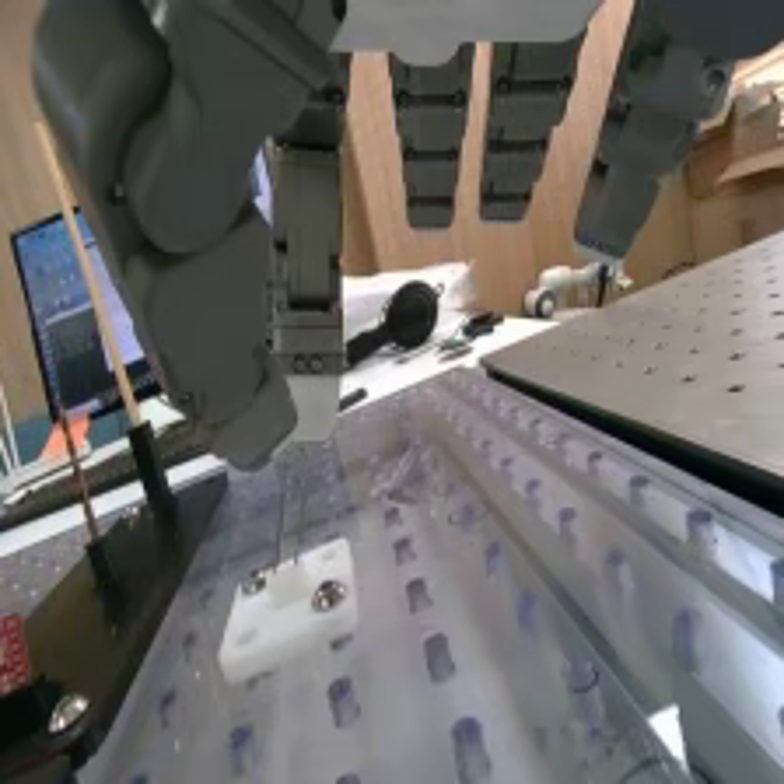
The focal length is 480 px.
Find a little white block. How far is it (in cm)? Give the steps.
Location: (292, 614)
Edges: (220, 637), (353, 584)
Size in pixels = sqrt((353 - 220)**2 + (637 - 584)**2) = 143 px
Real size ~ 4.1 cm
Depth = focal length * real size / size in pixels = 480 * 4.1 / 143 = 13.8 cm
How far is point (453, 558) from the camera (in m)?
0.15
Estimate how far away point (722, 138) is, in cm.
299.4
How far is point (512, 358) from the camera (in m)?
0.35
